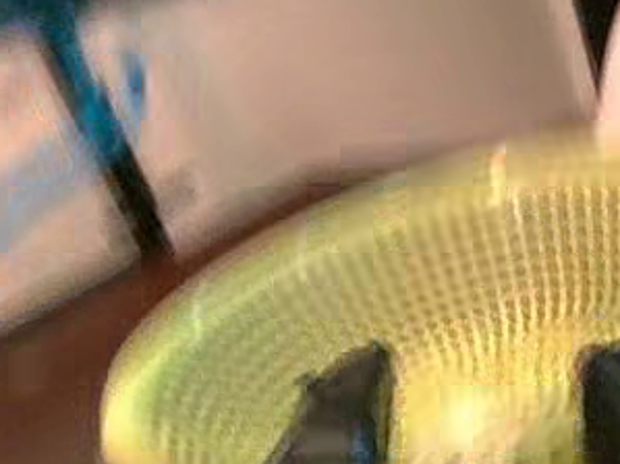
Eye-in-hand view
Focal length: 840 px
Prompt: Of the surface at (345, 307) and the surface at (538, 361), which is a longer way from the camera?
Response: the surface at (345, 307)

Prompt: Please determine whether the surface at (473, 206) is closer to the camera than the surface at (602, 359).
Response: nope

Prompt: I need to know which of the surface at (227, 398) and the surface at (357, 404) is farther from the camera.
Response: the surface at (227, 398)

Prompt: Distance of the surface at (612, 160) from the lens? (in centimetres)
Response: 36.9 centimeters

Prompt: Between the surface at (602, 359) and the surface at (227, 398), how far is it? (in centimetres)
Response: 29.2 centimeters

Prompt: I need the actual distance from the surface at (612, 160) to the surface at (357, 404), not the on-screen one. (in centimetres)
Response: 31.5 centimeters

